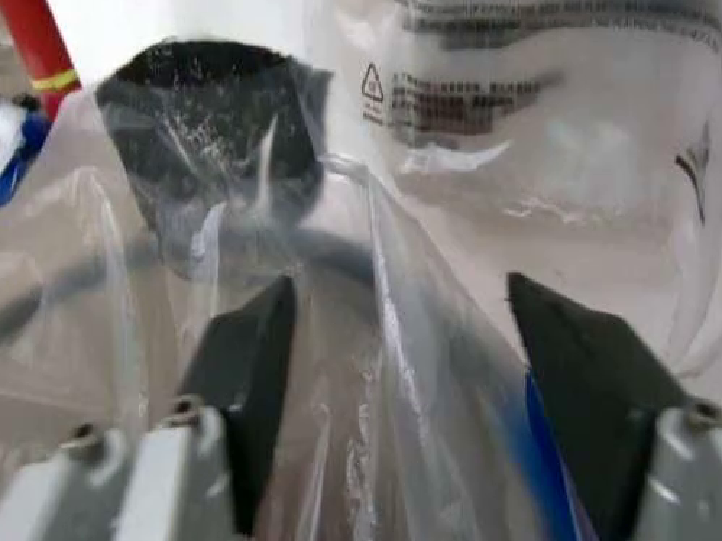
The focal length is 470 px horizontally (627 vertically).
checking depth order, the spot at pixel (683, 110) or the spot at pixel (488, 113) nearer the camera?
Answer: the spot at pixel (683, 110)
What's the depth to the spot at pixel (687, 253)? A rough figure will do. Say it as you would aloud.
Answer: twenty-six centimetres
whether the spot at pixel (570, 158) is farther from the viewer than the spot at pixel (677, 5)
(yes/no)
Answer: yes
Distance of the spot at pixel (677, 5) relative to the spot at pixel (534, 203)? A rough figure will do. Say it as you would aloud.
Answer: ten centimetres
Are the camera and the spot at pixel (492, 156) less than 60 centimetres apart? (yes/no)
Answer: yes
What's the depth of the spot at pixel (534, 203) in this frame? A rough figure will do. Say it as you would aloud.
Answer: twenty-nine centimetres
